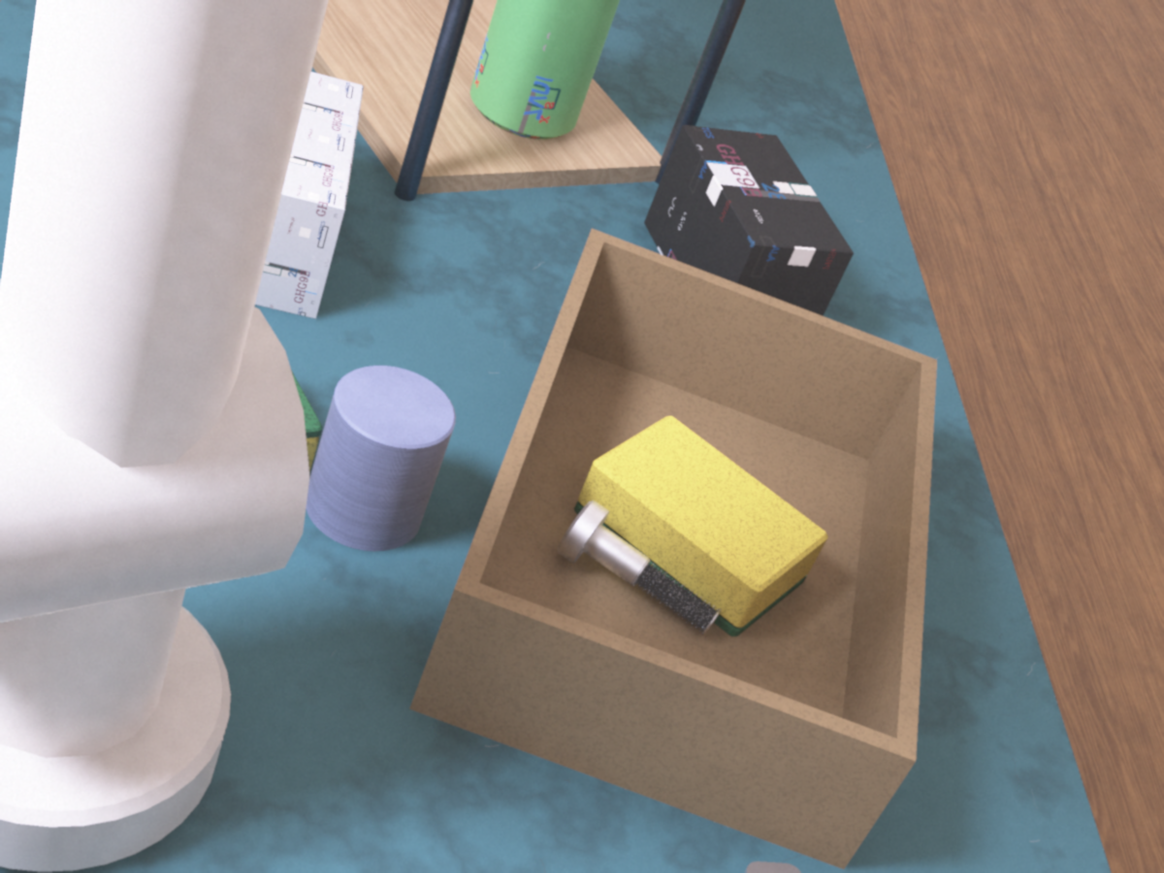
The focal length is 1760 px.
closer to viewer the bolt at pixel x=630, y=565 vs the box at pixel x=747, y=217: bolt
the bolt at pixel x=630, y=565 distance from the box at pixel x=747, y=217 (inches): 10
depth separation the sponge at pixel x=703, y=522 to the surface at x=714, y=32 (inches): 10
